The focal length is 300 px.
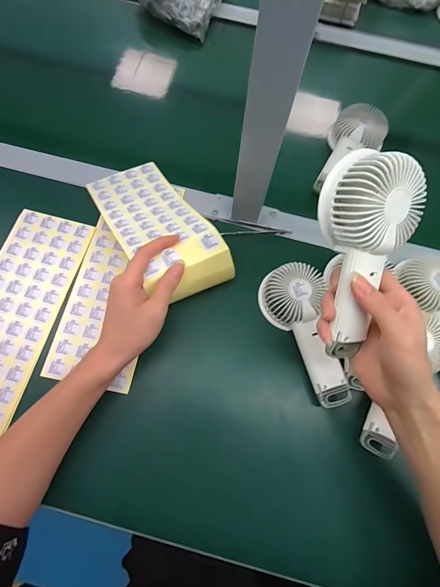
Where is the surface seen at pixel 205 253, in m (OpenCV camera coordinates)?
(-0.017, -0.048, 0.358)

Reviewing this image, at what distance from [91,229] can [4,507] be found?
1.085 ft

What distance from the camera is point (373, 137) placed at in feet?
1.577

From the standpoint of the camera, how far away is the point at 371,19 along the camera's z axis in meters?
0.634

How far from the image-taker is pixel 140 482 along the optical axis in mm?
368

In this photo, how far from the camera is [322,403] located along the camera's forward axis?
0.359m

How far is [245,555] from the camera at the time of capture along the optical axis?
347mm

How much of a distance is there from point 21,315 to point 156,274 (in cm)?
19.6

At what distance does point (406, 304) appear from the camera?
274 millimetres

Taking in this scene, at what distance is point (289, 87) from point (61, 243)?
1.139 ft

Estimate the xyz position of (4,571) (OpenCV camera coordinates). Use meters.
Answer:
(-0.204, 0.263, 0.285)

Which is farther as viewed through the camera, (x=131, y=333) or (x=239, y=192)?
(x=239, y=192)

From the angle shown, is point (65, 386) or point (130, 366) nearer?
point (65, 386)

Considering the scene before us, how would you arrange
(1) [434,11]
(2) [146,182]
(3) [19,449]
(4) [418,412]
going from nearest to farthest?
(4) [418,412] → (3) [19,449] → (2) [146,182] → (1) [434,11]

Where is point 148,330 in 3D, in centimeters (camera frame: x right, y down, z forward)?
(-7.8, 4.0, 32.8)

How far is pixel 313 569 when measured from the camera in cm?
32.5

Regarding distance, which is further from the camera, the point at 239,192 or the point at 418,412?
the point at 239,192

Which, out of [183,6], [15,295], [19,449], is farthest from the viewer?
[183,6]

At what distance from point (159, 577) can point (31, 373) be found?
0.334 meters

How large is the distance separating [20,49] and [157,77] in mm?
960

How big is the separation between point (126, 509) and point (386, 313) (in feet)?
1.169

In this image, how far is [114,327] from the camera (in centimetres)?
31.7

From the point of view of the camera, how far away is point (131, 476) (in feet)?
1.199
